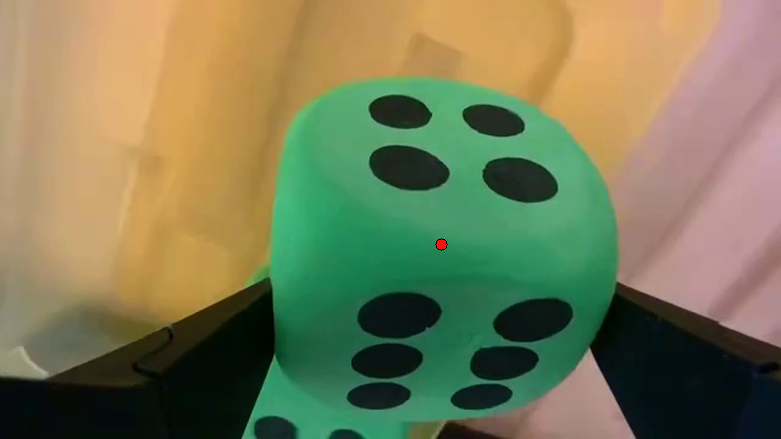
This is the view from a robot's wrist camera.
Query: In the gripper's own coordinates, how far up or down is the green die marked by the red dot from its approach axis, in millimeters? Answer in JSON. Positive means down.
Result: {"down_mm": -26}
